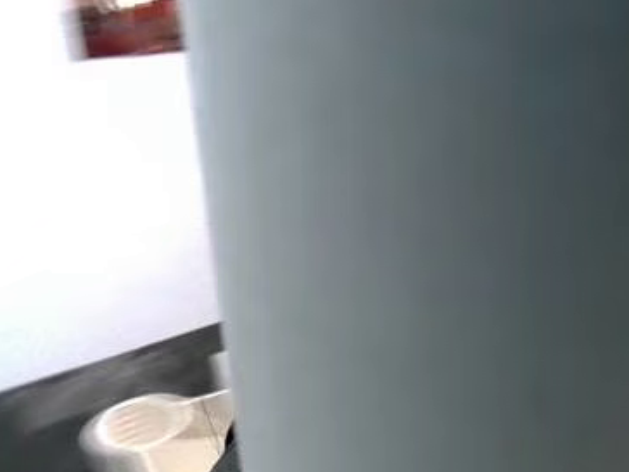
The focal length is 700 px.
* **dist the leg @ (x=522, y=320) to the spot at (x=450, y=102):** 1.5 cm
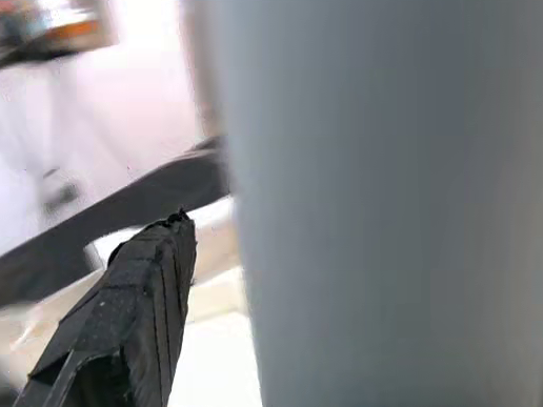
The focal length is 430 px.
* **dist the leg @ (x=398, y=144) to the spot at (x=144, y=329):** 4.8 cm
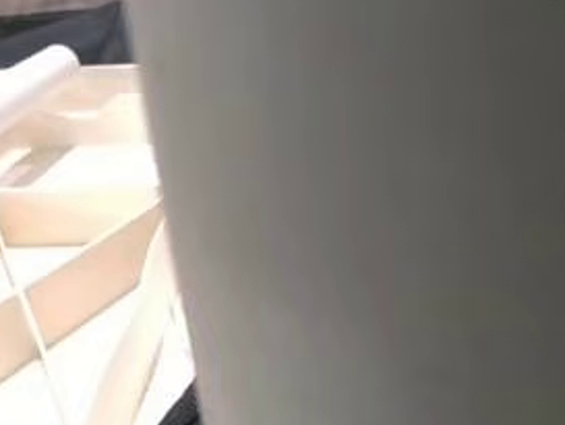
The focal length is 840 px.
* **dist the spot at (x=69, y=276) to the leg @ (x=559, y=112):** 34.8 cm
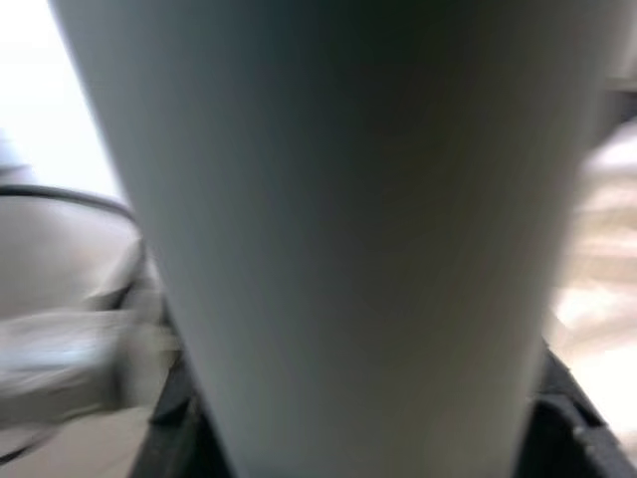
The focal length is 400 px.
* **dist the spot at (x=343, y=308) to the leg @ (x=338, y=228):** 1.1 cm
